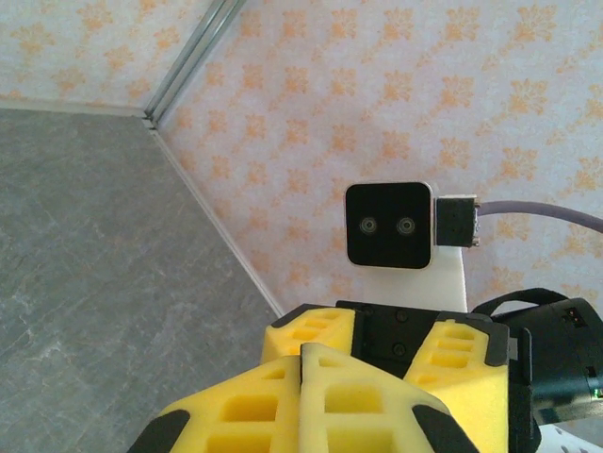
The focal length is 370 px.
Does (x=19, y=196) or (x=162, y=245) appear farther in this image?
(x=162, y=245)

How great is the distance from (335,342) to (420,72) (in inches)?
22.22

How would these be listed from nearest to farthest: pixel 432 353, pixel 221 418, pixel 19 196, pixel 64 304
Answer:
1. pixel 221 418
2. pixel 432 353
3. pixel 64 304
4. pixel 19 196

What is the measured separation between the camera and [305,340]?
0.423ft

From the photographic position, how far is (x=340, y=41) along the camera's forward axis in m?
0.632

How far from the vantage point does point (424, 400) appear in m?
0.063

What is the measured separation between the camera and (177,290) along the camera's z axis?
22.73 inches

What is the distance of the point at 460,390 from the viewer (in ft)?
0.312

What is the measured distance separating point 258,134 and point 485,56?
16.28 inches

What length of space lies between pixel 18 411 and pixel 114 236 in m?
0.255

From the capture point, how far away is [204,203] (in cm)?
75.6

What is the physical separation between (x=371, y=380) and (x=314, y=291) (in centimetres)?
69.7

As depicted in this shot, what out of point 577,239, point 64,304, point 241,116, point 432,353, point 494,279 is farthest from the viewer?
point 241,116

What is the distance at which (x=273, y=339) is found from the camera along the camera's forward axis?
5.05 inches

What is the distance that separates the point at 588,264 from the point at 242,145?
2.060 feet

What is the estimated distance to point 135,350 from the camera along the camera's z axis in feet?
1.559

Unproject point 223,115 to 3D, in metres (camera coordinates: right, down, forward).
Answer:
(-0.153, -0.233, 0.772)

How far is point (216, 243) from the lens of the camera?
700mm

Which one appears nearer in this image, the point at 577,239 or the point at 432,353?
the point at 432,353

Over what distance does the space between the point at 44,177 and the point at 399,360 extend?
1.858 ft

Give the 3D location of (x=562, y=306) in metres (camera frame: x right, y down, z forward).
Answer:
(0.159, 0.047, 0.220)

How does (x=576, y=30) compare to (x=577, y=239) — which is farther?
(x=577, y=239)

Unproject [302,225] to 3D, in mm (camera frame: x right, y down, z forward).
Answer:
(12, -5, 739)
